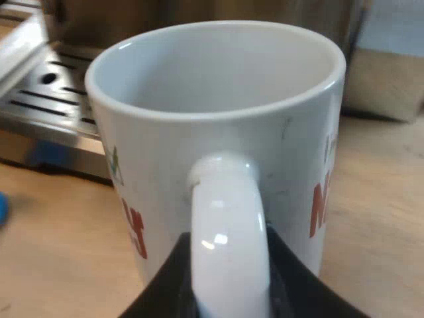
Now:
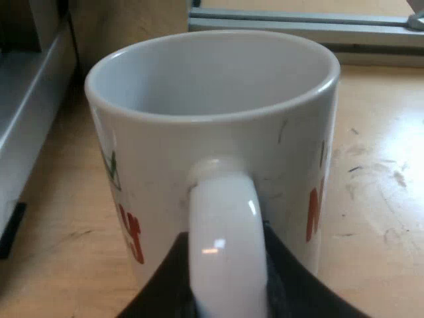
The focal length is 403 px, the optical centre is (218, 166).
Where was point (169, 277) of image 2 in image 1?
on the gripper
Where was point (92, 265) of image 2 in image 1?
[346, 243]
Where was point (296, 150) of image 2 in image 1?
moved
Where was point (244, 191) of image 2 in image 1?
moved
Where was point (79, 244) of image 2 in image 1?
[337, 228]
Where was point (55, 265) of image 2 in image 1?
[324, 237]
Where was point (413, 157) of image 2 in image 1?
out of view
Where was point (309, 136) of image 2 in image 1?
moved
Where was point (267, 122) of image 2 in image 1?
moved
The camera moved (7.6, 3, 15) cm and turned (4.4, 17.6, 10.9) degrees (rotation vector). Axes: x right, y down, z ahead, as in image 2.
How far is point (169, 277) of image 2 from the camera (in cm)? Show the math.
Same point in image 1: it moves with the camera, so can't triangulate
Depth ≈ 7.9 cm
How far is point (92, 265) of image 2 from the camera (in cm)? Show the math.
Same point in image 1: (346, 243)
Lens distortion: small
Without the rotation = (346, 243) rotated by (-4.4, -17.6, -10.9) degrees = (234, 257)
Parallax in x = 234 - 92 = 142 px
Pixels from centre = 234 - 218 = 16 px
Depth = (focal length · move right - pixels from centre · move ahead) / parallax = (403 · 7.6 - 16 · 15) / 142 = (3062.8 - 240) / 142 = 2822.8 / 142 = 19.9 cm
